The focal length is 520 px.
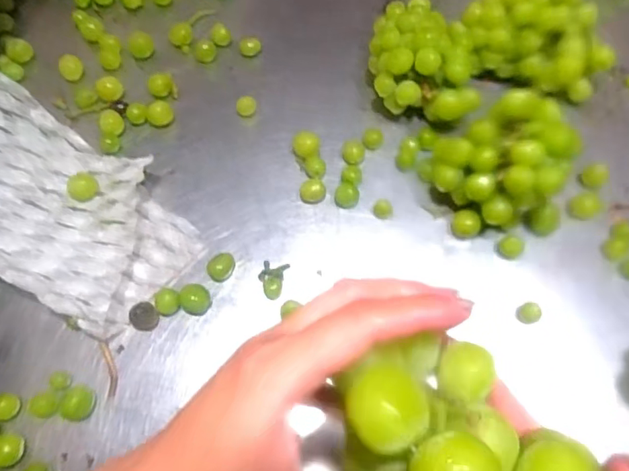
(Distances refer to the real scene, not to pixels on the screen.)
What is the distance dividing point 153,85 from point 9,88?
0.140 meters

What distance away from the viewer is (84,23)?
629 mm

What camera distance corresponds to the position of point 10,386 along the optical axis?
19.66 inches

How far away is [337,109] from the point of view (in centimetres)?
60.2

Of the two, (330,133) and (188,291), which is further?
(330,133)

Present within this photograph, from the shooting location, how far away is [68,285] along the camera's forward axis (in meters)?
0.470

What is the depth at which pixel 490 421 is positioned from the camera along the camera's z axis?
198 mm

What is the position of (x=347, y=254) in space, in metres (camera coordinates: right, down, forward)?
(0.034, 0.019, 0.527)

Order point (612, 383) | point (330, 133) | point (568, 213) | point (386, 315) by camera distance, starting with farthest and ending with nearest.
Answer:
point (330, 133) > point (568, 213) > point (612, 383) > point (386, 315)

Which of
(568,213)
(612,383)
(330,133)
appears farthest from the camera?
(330,133)

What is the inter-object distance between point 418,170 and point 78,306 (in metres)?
0.355

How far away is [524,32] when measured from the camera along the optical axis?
1.816ft

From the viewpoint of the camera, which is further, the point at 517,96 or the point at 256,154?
the point at 256,154

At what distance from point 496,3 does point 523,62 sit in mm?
72

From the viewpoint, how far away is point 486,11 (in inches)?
21.91

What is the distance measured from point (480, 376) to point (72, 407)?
14.80 inches

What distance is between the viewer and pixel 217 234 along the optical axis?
532 mm

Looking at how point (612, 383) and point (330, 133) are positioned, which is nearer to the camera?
point (612, 383)

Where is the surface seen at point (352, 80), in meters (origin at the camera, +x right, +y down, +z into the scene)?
(0.046, -0.186, 0.618)

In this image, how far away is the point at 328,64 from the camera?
0.625 meters

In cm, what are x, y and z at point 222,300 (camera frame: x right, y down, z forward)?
(-8.8, 6.2, 50.7)

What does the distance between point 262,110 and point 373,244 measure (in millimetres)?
203

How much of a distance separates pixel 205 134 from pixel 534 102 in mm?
346
